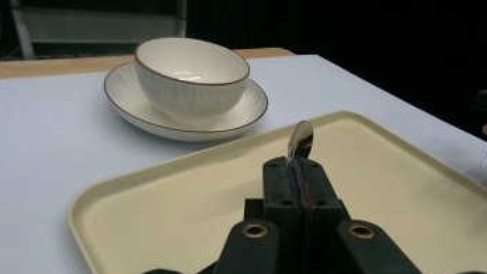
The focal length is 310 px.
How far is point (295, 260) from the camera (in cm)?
8.1
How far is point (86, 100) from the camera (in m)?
0.342
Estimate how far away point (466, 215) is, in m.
0.321
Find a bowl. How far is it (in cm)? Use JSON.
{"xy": [192, 73], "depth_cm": 35.5}
